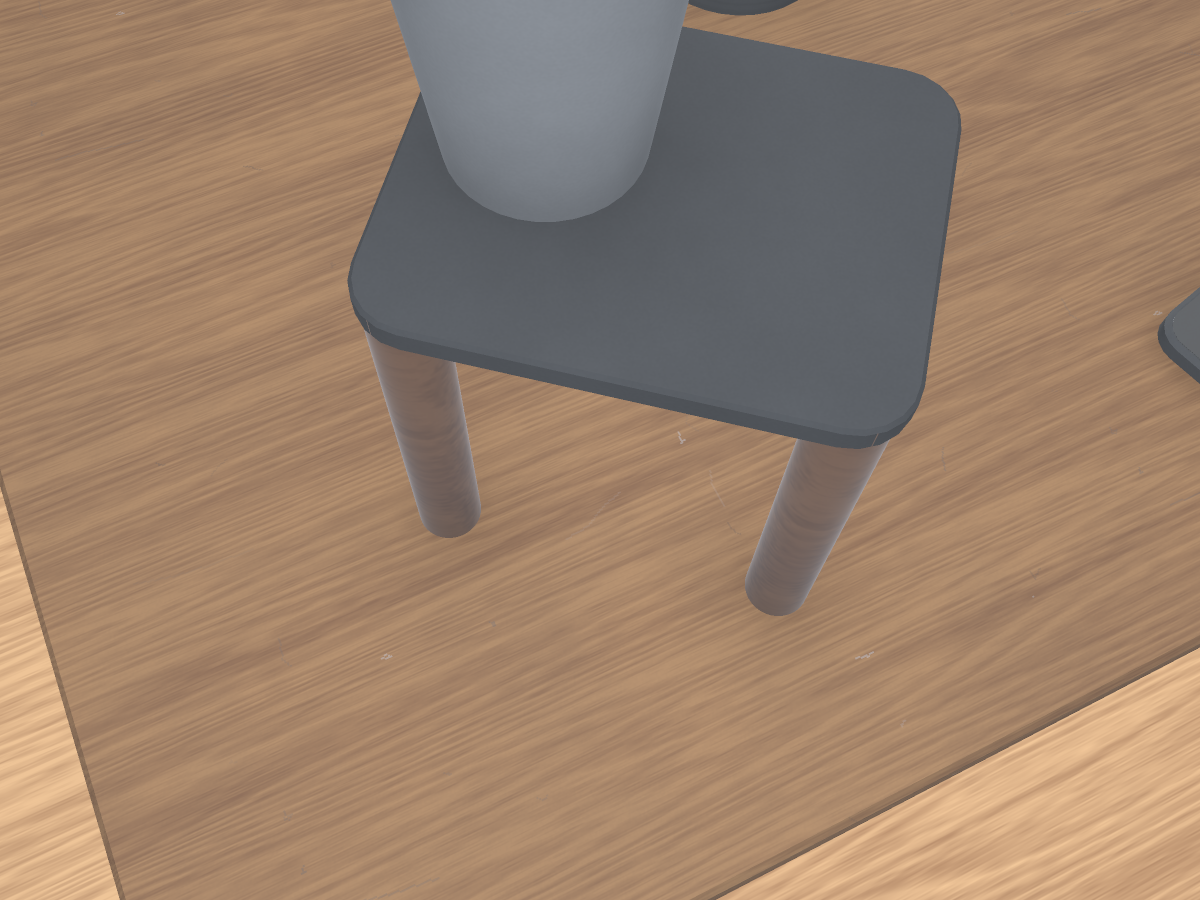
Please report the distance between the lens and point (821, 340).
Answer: 25.2cm.
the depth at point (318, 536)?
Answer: 35.8cm.
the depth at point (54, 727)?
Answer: 105.3cm.
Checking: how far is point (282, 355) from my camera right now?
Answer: 38.5cm.
